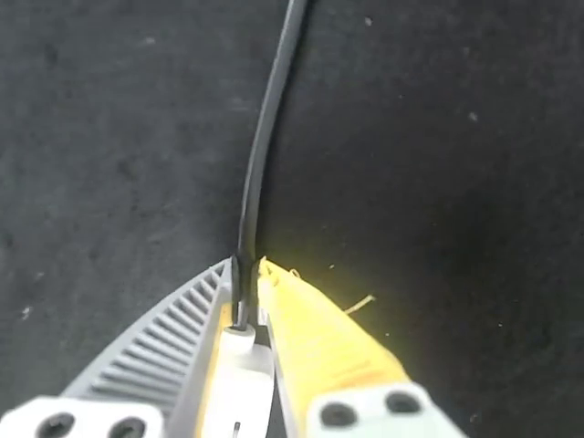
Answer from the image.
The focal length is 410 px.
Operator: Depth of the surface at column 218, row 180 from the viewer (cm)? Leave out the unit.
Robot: 11
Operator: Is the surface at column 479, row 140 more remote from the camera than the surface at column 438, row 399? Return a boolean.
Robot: false
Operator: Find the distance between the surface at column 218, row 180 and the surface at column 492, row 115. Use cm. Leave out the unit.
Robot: 8
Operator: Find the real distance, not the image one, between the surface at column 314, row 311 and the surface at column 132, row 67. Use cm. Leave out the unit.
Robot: 8
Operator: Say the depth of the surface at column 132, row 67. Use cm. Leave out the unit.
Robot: 10
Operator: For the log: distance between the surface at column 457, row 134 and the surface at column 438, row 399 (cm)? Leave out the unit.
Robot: 9
